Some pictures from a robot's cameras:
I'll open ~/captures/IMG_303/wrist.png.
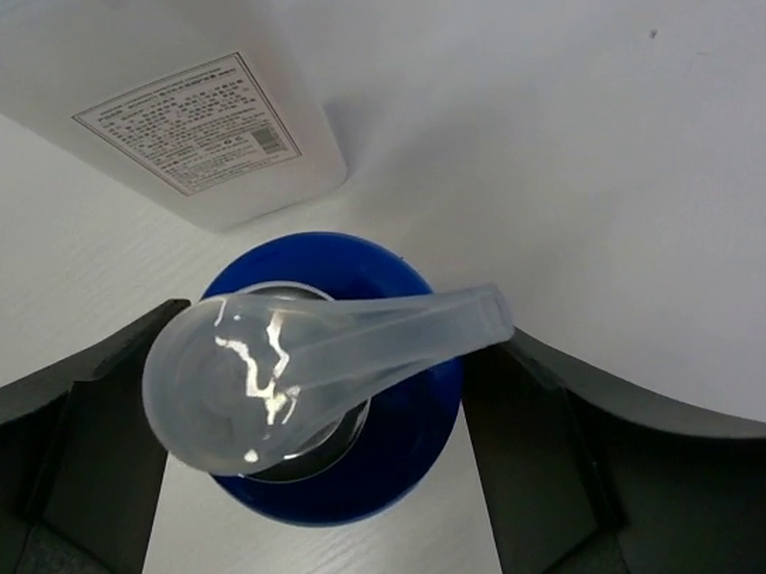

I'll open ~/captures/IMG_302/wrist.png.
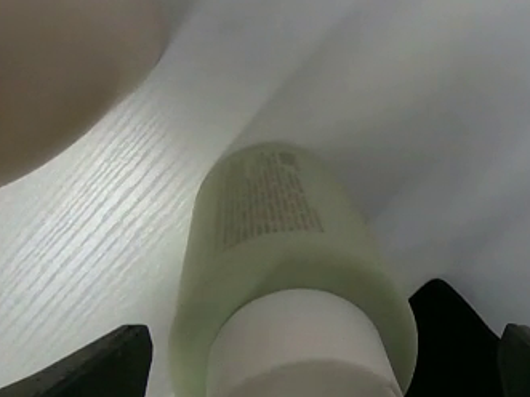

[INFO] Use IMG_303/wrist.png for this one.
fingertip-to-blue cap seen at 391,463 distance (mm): 56
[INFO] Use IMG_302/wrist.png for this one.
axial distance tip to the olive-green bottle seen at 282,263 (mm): 18
